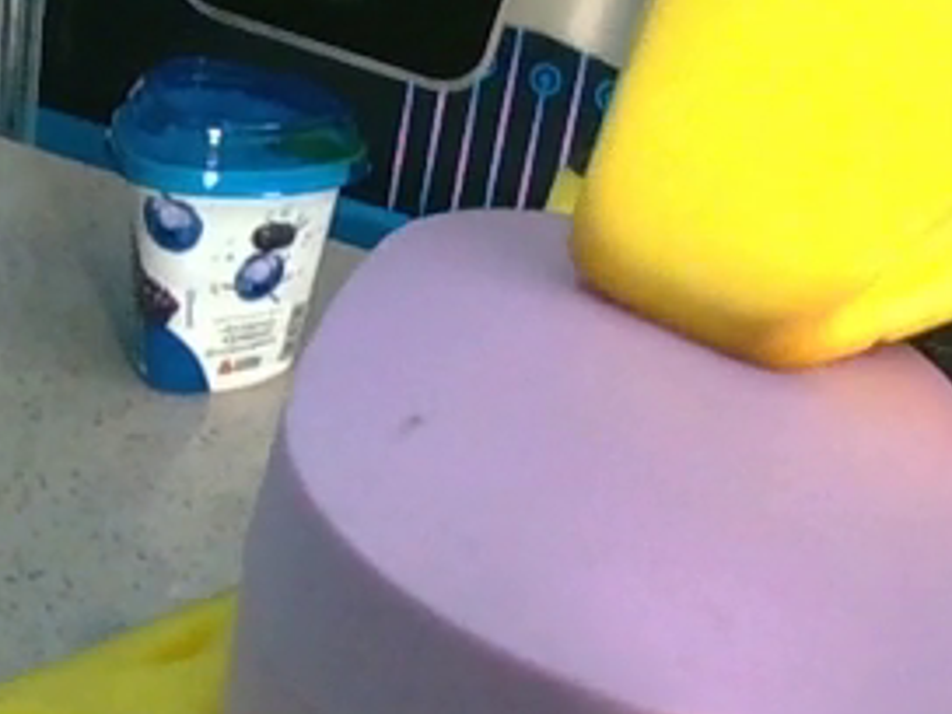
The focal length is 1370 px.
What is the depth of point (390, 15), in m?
0.170
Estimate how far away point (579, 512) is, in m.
0.057
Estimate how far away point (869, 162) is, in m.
0.075
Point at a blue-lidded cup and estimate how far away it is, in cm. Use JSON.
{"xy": [239, 159], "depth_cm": 49.3}
